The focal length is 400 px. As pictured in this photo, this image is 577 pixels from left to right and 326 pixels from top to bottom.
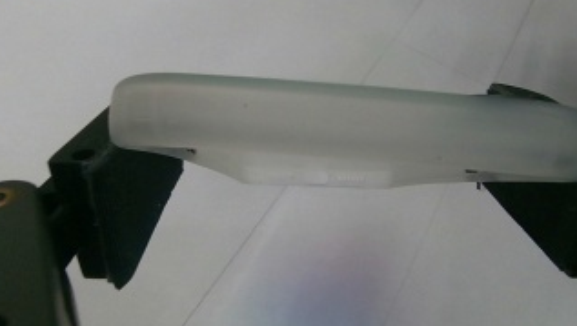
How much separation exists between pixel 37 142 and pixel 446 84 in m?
0.306

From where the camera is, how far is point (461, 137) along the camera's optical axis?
64mm

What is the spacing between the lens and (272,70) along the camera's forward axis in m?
0.312

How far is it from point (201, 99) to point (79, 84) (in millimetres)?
273

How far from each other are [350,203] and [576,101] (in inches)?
8.78

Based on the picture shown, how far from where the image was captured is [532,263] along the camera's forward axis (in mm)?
246

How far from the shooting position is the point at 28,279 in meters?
0.055

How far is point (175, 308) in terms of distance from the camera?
22.2cm

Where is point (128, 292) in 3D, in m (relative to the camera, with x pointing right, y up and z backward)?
(-0.088, -0.071, -0.225)

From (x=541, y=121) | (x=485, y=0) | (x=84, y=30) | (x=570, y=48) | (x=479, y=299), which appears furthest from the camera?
(x=485, y=0)

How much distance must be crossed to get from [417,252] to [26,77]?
11.92 inches

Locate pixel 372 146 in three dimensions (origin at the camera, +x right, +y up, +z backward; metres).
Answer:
(0.014, 0.003, -0.065)

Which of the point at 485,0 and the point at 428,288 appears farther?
the point at 485,0

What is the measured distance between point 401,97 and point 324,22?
302 mm

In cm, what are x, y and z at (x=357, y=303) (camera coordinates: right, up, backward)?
(4.0, -8.0, -22.9)

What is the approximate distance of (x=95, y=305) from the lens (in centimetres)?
22.1

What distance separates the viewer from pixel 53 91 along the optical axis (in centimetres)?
29.0

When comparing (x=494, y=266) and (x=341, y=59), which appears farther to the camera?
(x=341, y=59)

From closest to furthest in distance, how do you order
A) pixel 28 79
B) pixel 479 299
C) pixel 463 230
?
pixel 479 299, pixel 463 230, pixel 28 79

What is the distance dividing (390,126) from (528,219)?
0.165ft

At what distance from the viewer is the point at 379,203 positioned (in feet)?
0.853

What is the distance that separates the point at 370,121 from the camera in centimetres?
6.4

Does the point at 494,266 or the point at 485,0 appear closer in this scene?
the point at 494,266
